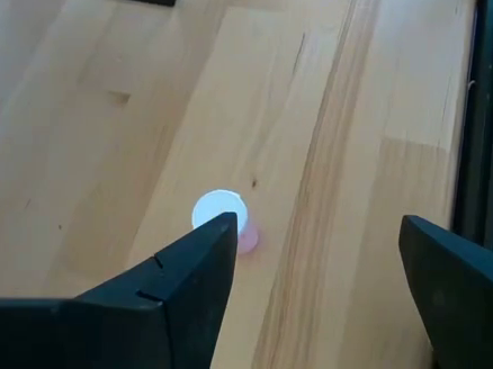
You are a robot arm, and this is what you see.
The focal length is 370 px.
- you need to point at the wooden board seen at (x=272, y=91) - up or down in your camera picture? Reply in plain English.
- Direction: up.
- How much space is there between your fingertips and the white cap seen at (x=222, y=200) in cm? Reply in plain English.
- Looks like 7.9 cm.
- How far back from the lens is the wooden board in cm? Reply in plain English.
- Approximately 26.5 cm.
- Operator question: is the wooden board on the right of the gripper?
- nope
